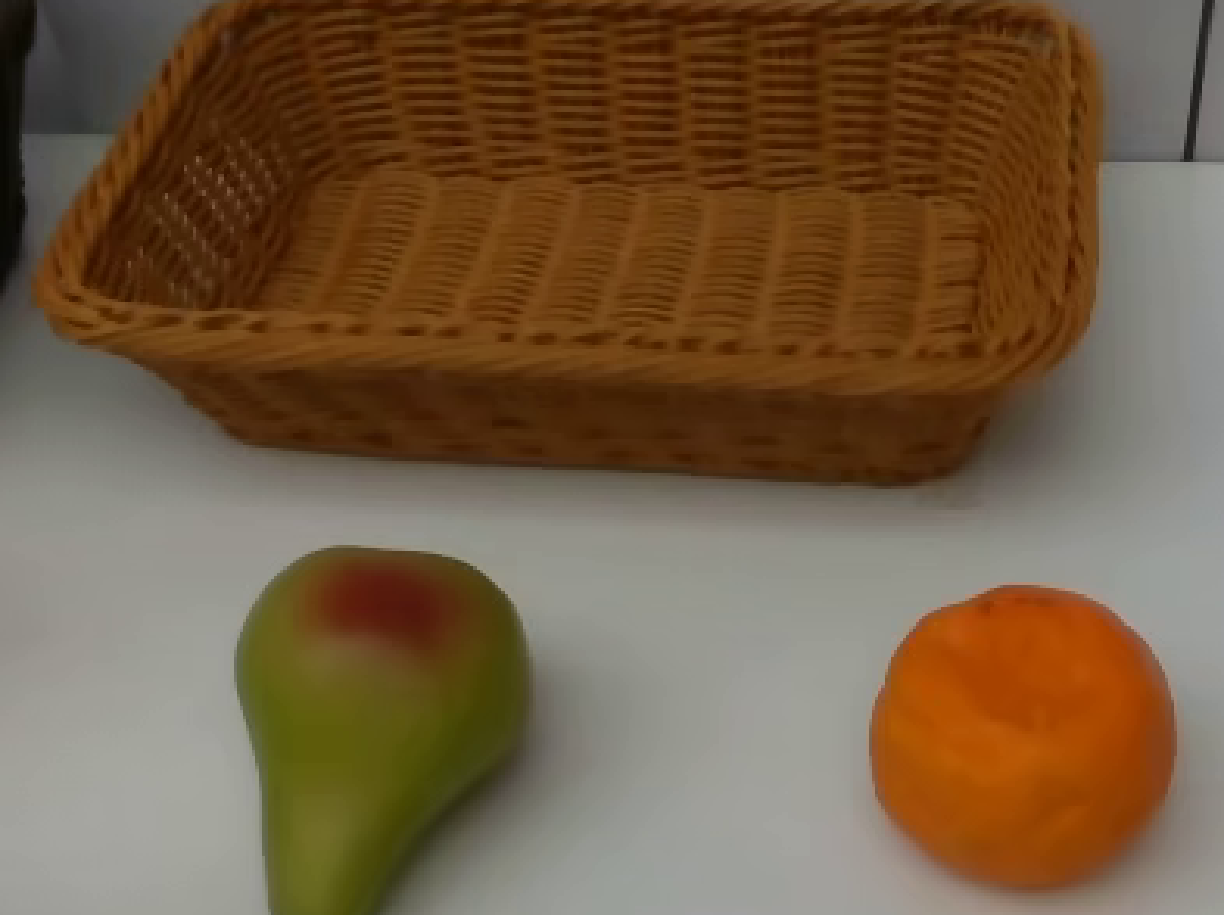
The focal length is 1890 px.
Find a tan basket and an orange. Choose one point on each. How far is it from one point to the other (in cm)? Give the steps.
Tan basket: at (428, 222), depth ≈ 64.7 cm
Orange: at (1023, 742), depth ≈ 43.0 cm
Difference across the image ≈ 24.4 cm
Depth difference = 64.7 - 43.0 = 21.7 cm
Distance = sqrt(difference across the image^2 + depth difference^2) = sqrt(24.4^2 + 21.7^2) = 32.7 cm
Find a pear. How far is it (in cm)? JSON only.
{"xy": [378, 658], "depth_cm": 44.7}
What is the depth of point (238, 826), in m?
0.484
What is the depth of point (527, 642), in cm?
48.4
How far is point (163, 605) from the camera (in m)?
0.537
